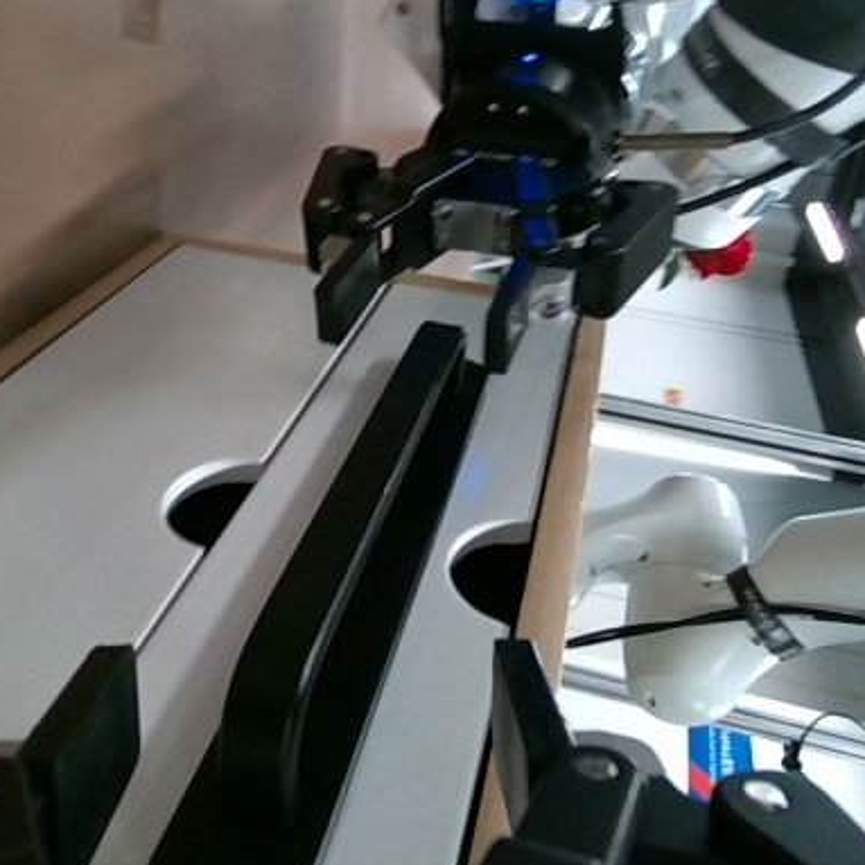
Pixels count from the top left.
**Question:** How far from the tips of my gripper is the handle @ [353, 522]? Answer in inches. Digits only.
**Answer:** 1.7

